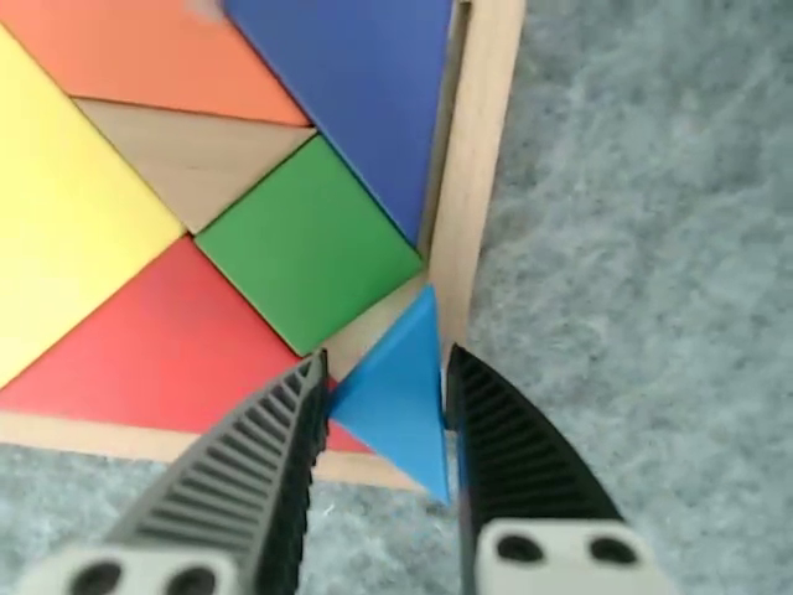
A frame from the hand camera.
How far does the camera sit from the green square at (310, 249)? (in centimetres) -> about 12.0 cm
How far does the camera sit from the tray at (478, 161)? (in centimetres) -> about 11.3 cm
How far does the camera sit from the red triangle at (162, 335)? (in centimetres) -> about 12.9 cm
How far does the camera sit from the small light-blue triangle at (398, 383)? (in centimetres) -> about 11.4 cm
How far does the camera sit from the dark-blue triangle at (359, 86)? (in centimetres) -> about 10.7 cm
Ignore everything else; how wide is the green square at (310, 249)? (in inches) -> about 1.4 in
